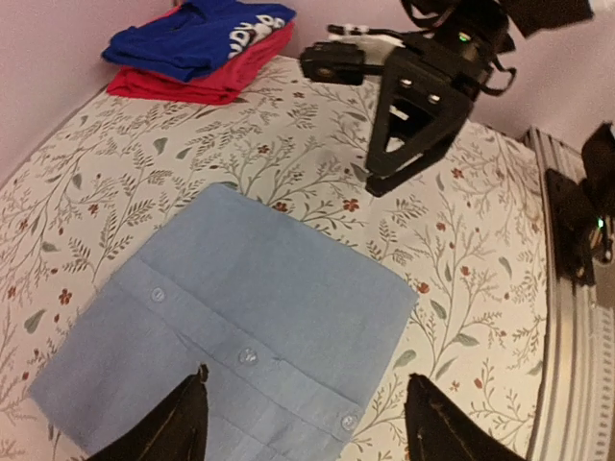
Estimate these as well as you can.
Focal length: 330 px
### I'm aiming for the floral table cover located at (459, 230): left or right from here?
right

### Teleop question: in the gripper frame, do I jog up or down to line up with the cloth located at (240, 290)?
down

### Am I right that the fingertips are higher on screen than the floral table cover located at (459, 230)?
no

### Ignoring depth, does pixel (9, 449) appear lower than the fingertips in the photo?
yes

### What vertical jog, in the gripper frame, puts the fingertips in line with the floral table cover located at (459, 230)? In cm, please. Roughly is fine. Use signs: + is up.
-6

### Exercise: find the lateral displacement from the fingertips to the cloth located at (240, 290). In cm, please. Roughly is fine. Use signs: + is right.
-5

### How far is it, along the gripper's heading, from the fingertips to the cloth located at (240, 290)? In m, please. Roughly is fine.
0.15

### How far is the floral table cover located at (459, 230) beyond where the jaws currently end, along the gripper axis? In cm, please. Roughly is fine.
24

